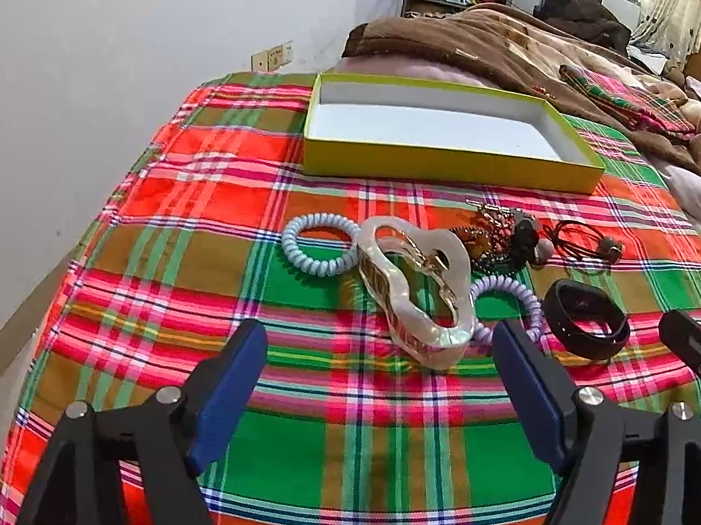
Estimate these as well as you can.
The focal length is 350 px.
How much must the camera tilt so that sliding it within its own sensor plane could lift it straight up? Approximately 50 degrees.
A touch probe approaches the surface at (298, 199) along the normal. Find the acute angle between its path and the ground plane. Approximately 90 degrees.
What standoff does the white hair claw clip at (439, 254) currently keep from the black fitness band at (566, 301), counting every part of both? Approximately 51 mm.
